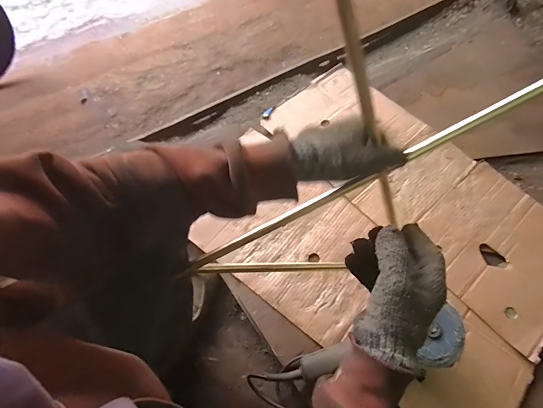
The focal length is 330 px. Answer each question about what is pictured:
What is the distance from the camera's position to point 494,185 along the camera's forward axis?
29.17 inches

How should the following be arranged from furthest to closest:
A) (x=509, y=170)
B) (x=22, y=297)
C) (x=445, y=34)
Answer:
(x=445, y=34) → (x=509, y=170) → (x=22, y=297)

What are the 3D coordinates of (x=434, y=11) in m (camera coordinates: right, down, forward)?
(0.553, -0.652, 1.065)

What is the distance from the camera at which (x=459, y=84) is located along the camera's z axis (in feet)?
2.916

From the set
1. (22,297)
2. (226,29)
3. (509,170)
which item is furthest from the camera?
(226,29)

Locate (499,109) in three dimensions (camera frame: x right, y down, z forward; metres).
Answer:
(0.281, -0.117, 0.377)

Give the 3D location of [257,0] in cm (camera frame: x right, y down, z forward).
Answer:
(-4.8, -77.3, 128.5)

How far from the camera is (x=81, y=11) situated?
1460mm

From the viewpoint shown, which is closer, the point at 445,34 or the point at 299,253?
the point at 299,253

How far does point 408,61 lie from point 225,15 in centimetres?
68.0

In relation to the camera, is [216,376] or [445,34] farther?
[445,34]

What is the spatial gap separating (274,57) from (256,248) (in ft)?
2.187

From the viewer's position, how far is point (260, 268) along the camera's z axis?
57.0cm

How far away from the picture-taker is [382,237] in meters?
0.328

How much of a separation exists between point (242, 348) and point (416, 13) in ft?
3.716

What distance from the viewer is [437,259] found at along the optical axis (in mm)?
338

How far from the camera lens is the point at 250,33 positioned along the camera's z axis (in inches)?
45.04

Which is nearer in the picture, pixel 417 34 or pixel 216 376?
pixel 216 376

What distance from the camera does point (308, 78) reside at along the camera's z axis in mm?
995

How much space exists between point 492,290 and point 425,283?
46.8 cm

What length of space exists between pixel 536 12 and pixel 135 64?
130.9 cm

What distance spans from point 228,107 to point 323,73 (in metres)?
0.300

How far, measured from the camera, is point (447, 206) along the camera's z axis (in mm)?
739
